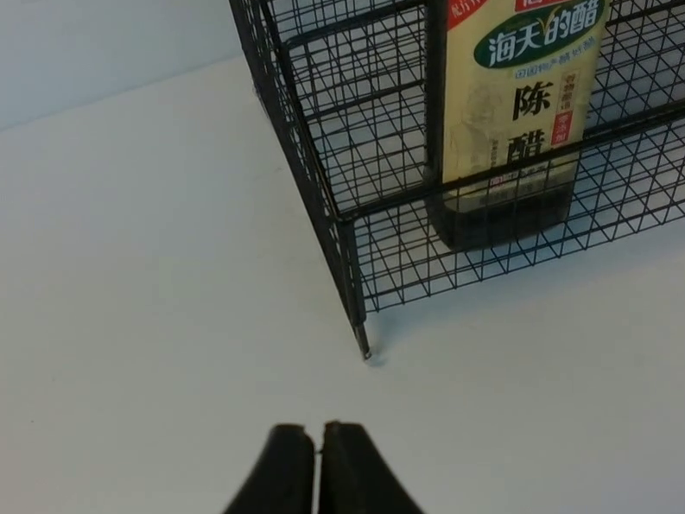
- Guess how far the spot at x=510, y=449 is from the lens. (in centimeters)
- 36.9 cm
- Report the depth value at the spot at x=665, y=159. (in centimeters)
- 47.2 cm
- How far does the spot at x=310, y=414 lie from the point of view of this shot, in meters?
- 0.389 m
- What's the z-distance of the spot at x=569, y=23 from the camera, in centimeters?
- 30.3 cm
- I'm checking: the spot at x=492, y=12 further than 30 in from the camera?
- No
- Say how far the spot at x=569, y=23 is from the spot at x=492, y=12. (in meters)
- 0.034 m
